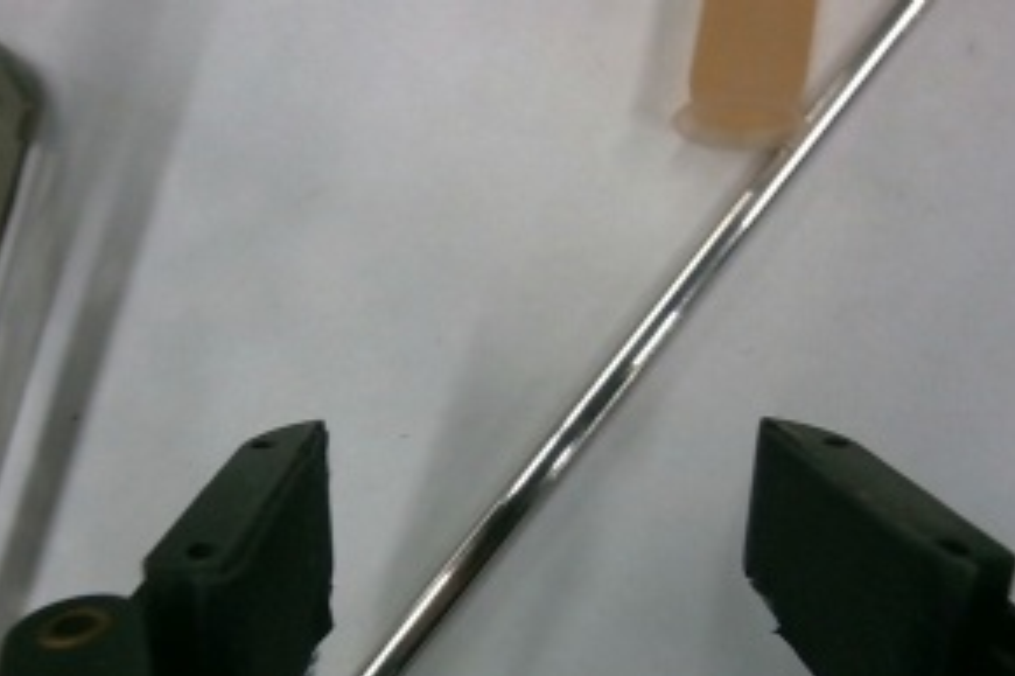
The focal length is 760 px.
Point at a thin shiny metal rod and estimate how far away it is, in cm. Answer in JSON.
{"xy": [512, 509], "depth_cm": 13.9}
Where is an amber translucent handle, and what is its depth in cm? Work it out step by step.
Position in the image: (754, 43)
Endpoints: (694, 63), (802, 77)
Apparent span = sqrt((802 - 694)^2 + (77 - 63)^2) = 109 px
Actual span: about 1.7 cm
Depth = focal length * actual span / apparent span = 760 * 1.7 / 109 = 11.9 cm
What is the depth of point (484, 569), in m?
0.140
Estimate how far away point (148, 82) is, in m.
0.140
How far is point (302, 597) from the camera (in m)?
0.087
